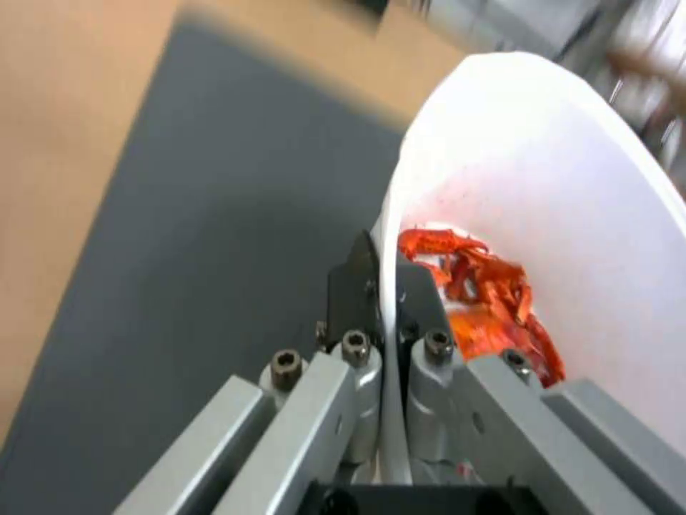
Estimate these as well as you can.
Q1. Depth reading at the spot at x=632, y=380? Round it. Tell me briefly.
A1. About 21 centimeters from the camera.

Q2. Give me the range from the camera to the spot at x=259, y=287. Round it. Tell me briefly.
A2. That's 24 centimeters.

Q3. Give me the depth of the spot at x=325, y=107. Round it. Tell me briefly.
A3. Looks like 37 centimeters.

Q4. the camera and the spot at x=108, y=263 less than 32 centimeters apart? Answer yes or no.
A4. yes

Q5. In terms of distance from the camera, does the spot at x=401, y=118 exceed the spot at x=69, y=134? Answer yes or no.
A5. yes

